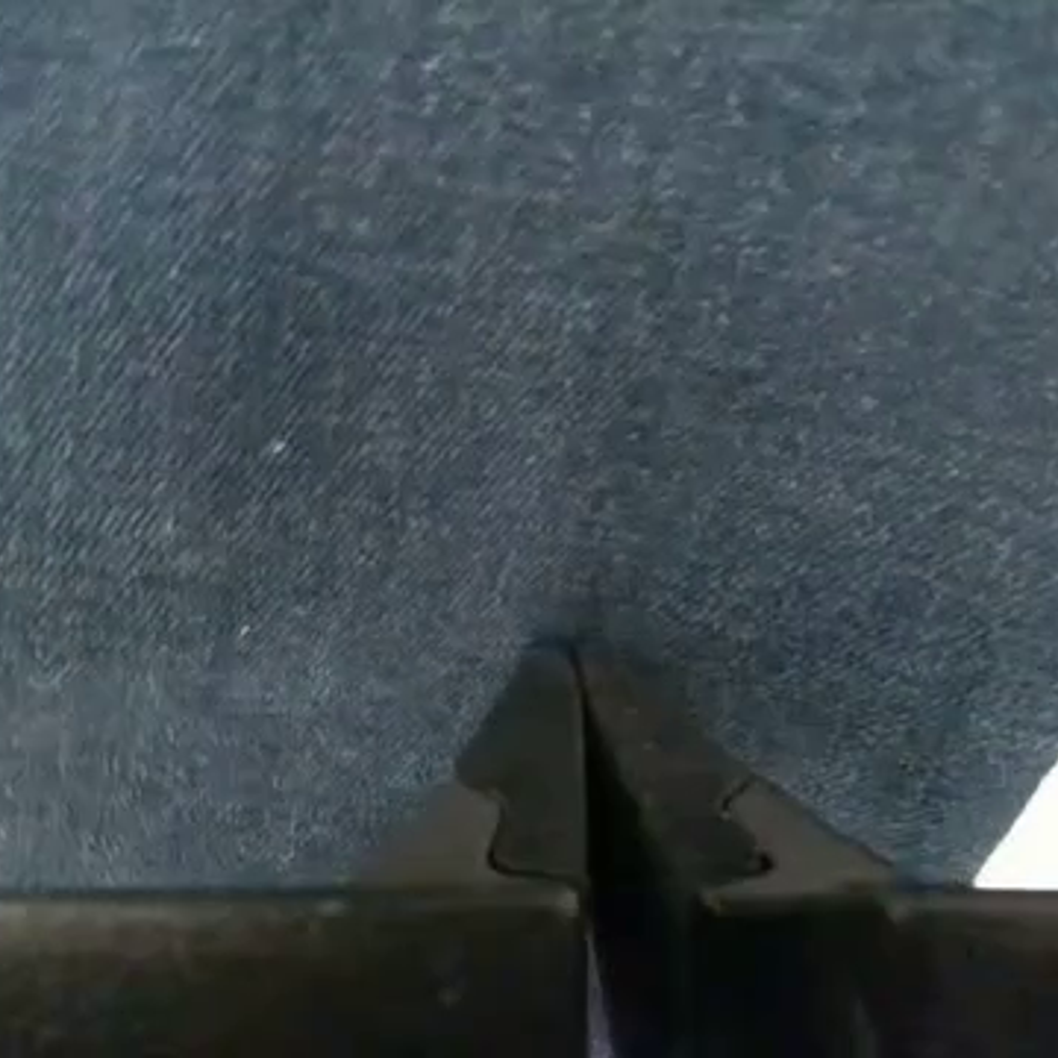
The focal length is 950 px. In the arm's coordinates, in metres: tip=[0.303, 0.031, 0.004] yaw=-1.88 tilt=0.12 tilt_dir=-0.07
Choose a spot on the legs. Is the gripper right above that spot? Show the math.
Legs: pixel (559, 589)
Going straight down, the gripper lands at: (566, 690)
Gap right in the picture ≈ -0.002 m
Gap up in the picture ≈ 0.012 m
Picture right, in the arm's axes = (cos(yaw), sin(yaw)) = (cos(-1.88), sin(-1.88)) = (-0.304, -0.953)
Picture up, in the arm's axes = (-sin(yaw), cos(yaw)) = (0.953, -0.304)
Move = gap right × picture right + gap up × picture up = -0.002 × (-0.304, -0.953) + 0.012 × (0.953, -0.304) = (0.012, -0.002) m
Target = tip + move = (0.303, 0.031) + (0.012, -0.002) = (0.315, 0.029) m
Length of the move = √(0.012² + (-0.002)²) = 0.012 m
Lined up (within 0.02 m)? 0.012 < 0.02, so yes
